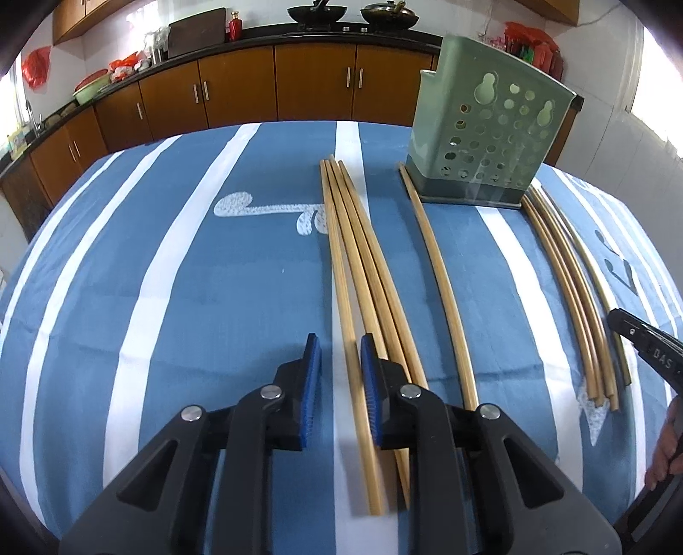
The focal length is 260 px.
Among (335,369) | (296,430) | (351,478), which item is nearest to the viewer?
(296,430)

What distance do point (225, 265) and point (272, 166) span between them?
12.5 centimetres

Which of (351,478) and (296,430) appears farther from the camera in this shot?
(351,478)

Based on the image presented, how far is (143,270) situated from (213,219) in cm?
6.8

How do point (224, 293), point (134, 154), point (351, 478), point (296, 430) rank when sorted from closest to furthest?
point (296, 430) < point (351, 478) < point (224, 293) < point (134, 154)

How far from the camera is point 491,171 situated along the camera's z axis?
187mm

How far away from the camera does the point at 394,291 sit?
0.480 ft

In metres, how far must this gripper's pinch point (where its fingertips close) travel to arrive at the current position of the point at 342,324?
0.012

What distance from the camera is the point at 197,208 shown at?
19.2 centimetres

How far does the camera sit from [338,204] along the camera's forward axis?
0.192m

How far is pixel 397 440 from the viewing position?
0.202ft

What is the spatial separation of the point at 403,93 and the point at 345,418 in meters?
1.399

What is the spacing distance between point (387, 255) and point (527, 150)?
16.4 centimetres

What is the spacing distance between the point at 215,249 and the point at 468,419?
0.565 feet

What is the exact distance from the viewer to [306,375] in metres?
0.086

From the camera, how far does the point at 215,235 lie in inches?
6.83

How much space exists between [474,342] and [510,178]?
0.163 m

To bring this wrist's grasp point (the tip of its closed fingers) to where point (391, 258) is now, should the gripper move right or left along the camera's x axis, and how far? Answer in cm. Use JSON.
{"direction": "right", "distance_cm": 3.3}

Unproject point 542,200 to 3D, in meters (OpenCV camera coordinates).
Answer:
(0.240, -0.094, 0.234)

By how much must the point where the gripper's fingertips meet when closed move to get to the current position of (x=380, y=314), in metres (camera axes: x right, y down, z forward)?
(0.022, -0.015, 0.008)

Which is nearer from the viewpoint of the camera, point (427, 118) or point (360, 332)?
point (360, 332)

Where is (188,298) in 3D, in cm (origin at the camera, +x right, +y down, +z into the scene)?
(-9.3, 1.2, 14.1)

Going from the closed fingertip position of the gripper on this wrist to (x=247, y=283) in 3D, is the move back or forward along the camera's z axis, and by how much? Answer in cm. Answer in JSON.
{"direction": "forward", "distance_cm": 2.0}

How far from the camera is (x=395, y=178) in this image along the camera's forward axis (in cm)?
22.9

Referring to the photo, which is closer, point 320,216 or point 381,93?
point 320,216

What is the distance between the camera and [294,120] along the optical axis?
1.141m

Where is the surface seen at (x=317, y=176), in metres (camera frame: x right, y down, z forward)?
(-0.021, -0.092, 0.223)
